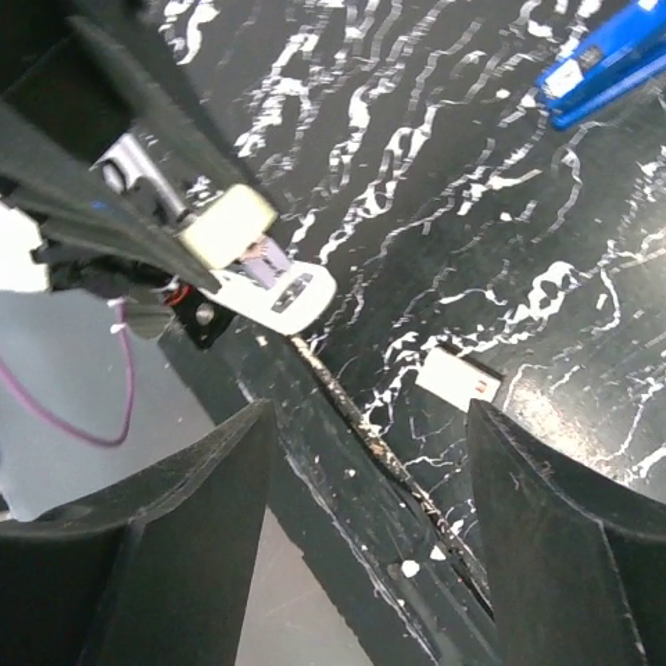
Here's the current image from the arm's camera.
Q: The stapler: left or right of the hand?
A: Right.
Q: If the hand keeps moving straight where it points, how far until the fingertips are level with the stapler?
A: Roughly 25.7 centimeters.
